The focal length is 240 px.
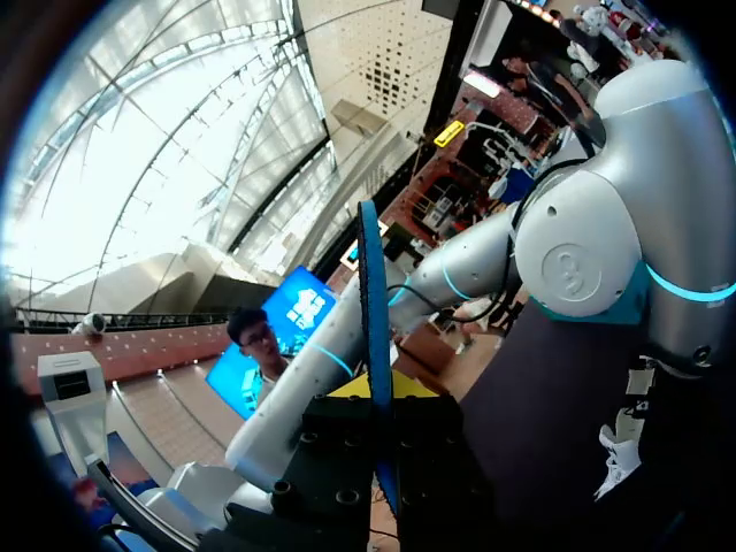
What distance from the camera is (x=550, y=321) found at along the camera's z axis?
0.67 m

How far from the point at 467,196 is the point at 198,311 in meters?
7.21

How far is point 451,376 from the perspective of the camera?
8.741 ft

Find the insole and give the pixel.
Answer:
(370, 334)

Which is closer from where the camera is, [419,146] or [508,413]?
[508,413]

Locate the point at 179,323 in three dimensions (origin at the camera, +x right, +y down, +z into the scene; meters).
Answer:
(-4.088, 0.818, 3.531)

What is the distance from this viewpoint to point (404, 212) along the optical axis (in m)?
7.09

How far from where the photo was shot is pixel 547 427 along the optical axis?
40.2 cm

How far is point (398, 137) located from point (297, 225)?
3.81 metres

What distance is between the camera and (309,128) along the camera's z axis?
498.2 cm

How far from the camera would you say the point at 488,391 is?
744mm

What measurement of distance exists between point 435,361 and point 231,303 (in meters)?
4.86

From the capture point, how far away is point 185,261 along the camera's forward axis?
393.8 centimetres

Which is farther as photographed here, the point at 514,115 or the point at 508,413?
the point at 514,115

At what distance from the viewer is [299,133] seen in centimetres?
485.6

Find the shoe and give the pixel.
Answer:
(621, 449)

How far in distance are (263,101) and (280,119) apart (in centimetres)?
64.0

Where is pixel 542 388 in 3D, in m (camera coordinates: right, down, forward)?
(0.437, 0.291, 0.519)

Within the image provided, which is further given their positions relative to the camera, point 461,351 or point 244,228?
point 244,228
